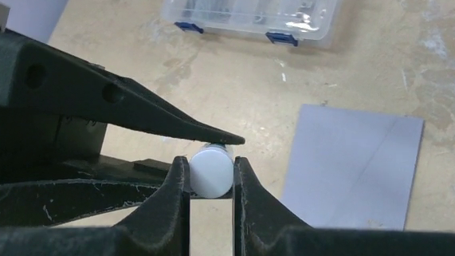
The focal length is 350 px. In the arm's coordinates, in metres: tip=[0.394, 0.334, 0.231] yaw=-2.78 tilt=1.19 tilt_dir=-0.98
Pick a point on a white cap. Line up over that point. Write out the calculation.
White cap: at (212, 167)
Where the gripper would land: (213, 188)
Gap right in the picture ≈ 0.007 m
Gap up in the picture ≈ 0.007 m
Picture right, in the arm's axes = (cos(yaw), sin(yaw)) = (cos(-2.78), sin(-2.78)) = (-0.935, -0.354)
Picture up, in the arm's axes = (-sin(yaw), cos(yaw)) = (0.354, -0.935)
Move = gap right · picture right + gap up · picture up = 0.007 · (-0.935, -0.354) + 0.007 · (0.354, -0.935) = (-0.004, -0.009) m
Target = tip + move = (0.394, 0.334) + (-0.004, -0.009) = (0.390, 0.325) m
Length of the move = √((-0.004)² + (-0.009)²) = 0.010 m
Lined up before the move (within 0.02 m)? 0.010 < 0.02, so yes
